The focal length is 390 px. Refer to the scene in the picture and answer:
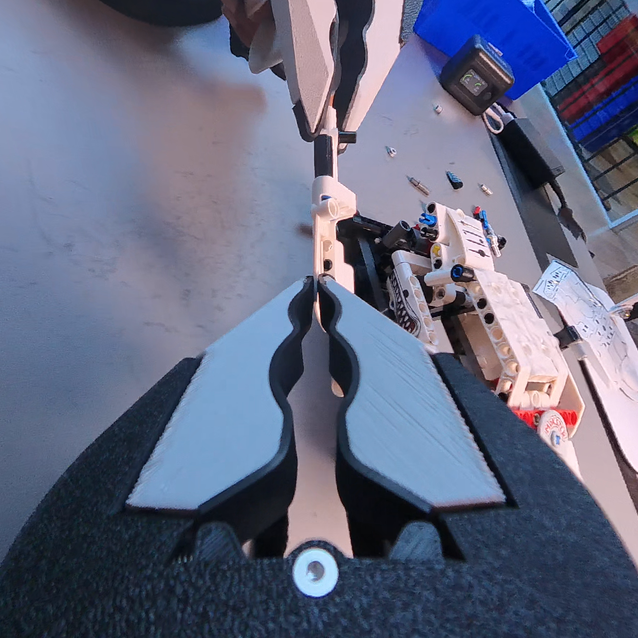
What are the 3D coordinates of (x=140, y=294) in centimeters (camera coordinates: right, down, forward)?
(-8.1, -1.1, 17.6)

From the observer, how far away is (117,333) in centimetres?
16.4

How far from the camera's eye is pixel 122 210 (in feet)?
0.620

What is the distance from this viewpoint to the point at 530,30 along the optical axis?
1.872ft

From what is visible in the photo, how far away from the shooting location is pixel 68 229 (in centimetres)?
17.1

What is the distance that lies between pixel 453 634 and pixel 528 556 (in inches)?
0.73

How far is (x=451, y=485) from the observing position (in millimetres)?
67

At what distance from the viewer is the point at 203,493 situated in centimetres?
6.5

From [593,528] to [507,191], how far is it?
51.3 centimetres

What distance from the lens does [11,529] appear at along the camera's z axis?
0.122 meters

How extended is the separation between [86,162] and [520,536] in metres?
0.221

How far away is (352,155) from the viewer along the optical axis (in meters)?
0.326

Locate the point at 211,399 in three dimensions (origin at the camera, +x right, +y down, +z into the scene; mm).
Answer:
(-23, 17, 83)

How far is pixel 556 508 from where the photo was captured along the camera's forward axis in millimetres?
63

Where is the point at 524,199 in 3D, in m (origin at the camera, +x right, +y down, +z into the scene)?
(0.269, -0.157, 0.516)

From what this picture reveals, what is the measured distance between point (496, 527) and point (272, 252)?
0.633 ft

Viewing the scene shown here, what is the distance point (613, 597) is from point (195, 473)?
64 mm
